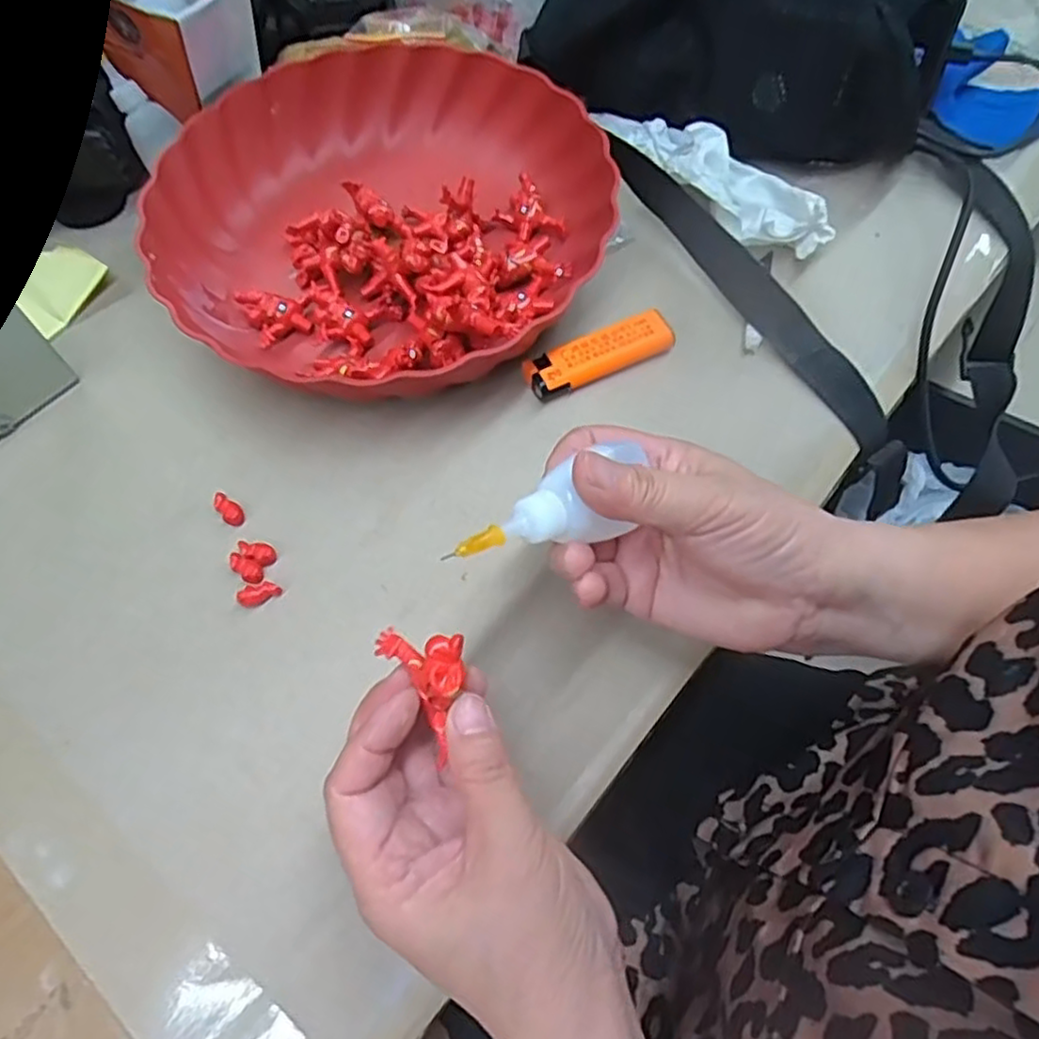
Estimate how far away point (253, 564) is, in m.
0.317
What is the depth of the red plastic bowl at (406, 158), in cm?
39.5
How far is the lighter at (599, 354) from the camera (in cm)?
36.7
